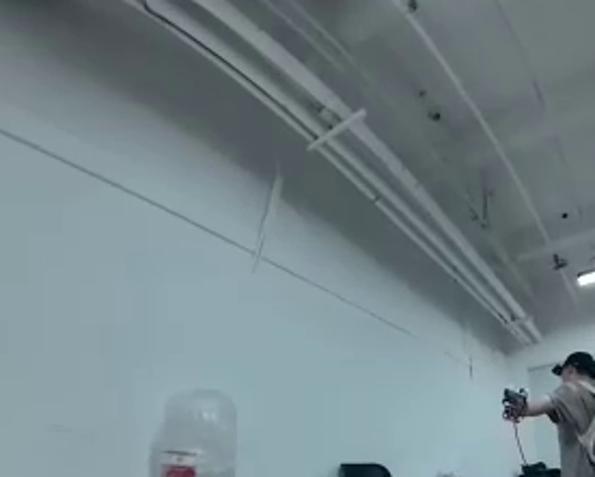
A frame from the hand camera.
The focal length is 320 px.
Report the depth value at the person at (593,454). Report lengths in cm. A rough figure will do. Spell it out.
Eighty-five centimetres

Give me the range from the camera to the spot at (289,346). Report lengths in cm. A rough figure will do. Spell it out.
One hundred sixty centimetres

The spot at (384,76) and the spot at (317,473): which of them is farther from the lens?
The spot at (384,76)

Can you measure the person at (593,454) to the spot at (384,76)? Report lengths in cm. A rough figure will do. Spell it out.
Two hundred eighty-eight centimetres

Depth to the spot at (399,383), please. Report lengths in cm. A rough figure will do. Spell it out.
Two hundred one centimetres

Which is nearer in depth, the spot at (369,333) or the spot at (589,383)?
The spot at (589,383)

